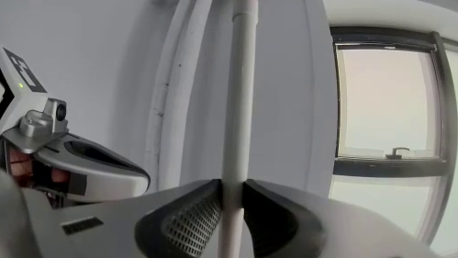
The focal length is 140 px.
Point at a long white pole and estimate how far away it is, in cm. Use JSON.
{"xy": [245, 17], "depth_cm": 10.4}
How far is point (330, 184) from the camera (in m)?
0.439
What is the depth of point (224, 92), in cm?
74.4
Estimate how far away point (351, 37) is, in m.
0.667
